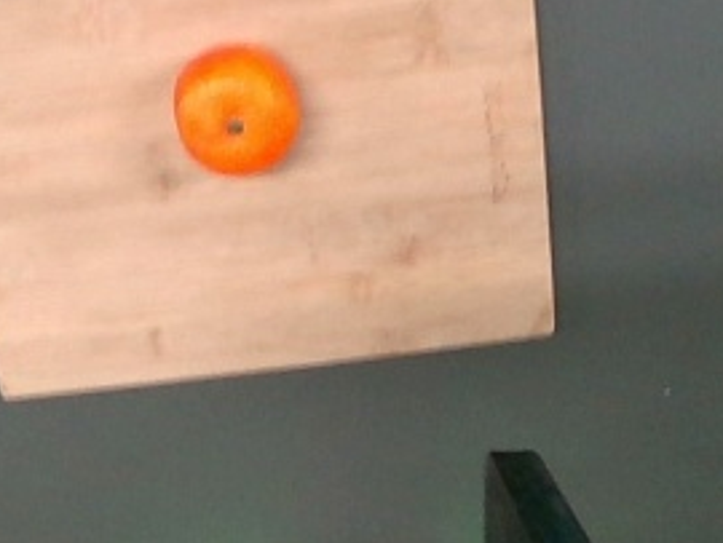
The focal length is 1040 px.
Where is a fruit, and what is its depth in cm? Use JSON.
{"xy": [234, 92], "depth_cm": 51.4}
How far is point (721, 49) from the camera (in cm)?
57.6
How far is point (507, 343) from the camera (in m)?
0.618
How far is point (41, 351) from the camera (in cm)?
60.8
